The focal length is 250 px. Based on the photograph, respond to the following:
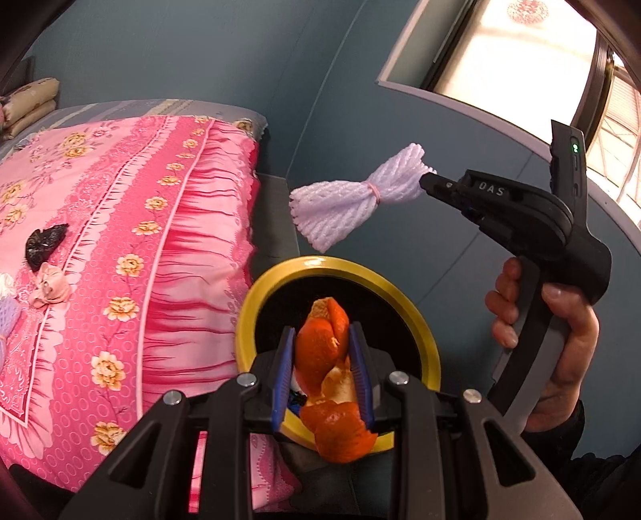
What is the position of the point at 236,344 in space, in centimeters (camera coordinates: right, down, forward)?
(-8.7, 7.4, 23.6)

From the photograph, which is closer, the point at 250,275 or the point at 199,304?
the point at 199,304

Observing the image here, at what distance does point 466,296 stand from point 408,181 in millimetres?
275

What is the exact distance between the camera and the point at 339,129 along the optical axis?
959 millimetres

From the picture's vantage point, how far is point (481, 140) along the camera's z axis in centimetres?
34.4

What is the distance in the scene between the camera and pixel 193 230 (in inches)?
15.67

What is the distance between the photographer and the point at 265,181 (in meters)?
1.619

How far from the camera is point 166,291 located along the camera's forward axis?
29.9 centimetres

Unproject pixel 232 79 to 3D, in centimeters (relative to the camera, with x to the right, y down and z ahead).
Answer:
(-55.9, -122.2, 112.2)

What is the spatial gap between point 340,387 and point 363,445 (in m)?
0.031

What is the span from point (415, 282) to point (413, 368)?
0.726ft

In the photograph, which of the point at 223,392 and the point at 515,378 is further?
the point at 515,378

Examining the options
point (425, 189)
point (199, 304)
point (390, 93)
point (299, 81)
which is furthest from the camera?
point (299, 81)

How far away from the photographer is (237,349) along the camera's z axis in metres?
0.229

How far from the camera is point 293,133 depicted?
1.509 meters

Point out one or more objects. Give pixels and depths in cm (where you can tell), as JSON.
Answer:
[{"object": "white foam fruit net", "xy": [353, 200]}, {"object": "yellow-rimmed bin", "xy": [257, 296], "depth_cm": 27.4}, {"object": "pink floral bed", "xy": [120, 224], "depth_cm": 33.9}]

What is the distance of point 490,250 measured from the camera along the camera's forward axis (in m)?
0.336

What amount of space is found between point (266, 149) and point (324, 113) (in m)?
0.549
